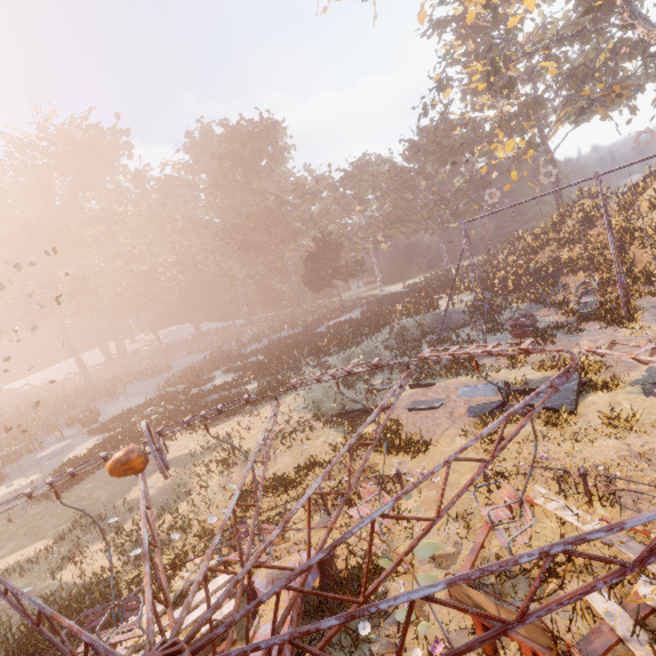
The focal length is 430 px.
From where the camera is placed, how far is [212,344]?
64.4 metres

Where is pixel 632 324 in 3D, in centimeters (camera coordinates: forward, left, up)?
(1630, -1199, 11)

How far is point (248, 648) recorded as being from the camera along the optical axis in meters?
2.94

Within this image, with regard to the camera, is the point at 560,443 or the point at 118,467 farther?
the point at 560,443

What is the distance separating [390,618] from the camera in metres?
6.90

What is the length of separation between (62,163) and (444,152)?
4999cm

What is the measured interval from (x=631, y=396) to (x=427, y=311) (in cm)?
1841

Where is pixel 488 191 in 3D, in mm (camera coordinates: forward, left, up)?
(20189, -7667, 6452)

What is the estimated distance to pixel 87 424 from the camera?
32.4m

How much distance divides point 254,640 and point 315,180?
55133 millimetres

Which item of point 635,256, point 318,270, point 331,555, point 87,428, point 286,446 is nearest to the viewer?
point 331,555

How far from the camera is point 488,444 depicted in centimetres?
1092

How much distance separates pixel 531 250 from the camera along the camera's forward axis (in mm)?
33806

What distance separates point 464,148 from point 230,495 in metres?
47.8

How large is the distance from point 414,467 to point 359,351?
1480cm

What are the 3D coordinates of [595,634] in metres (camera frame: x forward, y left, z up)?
(4.78, -3.16, -3.61)

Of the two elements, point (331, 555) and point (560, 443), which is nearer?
point (331, 555)

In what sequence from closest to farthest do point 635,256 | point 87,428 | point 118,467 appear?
point 118,467 → point 635,256 → point 87,428

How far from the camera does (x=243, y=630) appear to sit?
7.76m

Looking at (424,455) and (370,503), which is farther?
(424,455)

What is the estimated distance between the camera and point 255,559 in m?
3.92

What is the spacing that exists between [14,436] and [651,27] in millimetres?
49948

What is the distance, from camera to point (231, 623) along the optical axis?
328 centimetres
